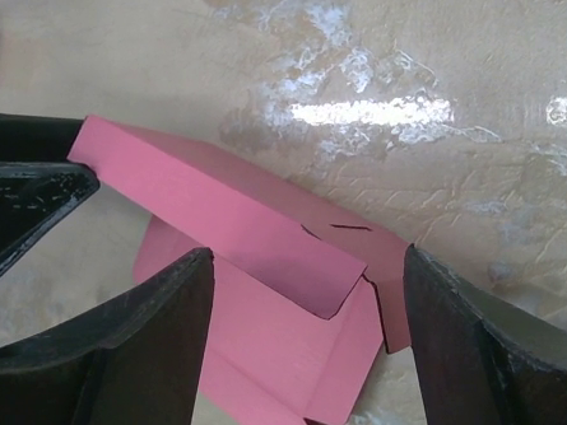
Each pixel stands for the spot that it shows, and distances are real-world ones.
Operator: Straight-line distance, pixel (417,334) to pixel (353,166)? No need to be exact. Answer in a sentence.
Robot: That's roughly 126 mm.
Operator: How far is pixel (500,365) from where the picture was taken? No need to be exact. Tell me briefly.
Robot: Roughly 72 mm from the viewpoint.
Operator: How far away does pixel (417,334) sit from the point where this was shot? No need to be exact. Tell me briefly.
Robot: Close to 127 mm.
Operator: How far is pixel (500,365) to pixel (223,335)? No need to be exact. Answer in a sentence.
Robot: That's roughly 228 mm.
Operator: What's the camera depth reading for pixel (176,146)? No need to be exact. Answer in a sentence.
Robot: It's 230 mm away.
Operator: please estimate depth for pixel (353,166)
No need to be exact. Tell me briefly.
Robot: 242 mm.
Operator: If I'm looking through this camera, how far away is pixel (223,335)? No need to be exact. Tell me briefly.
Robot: 285 mm, roughly.
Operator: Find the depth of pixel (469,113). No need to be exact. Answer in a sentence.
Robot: The depth is 209 mm.
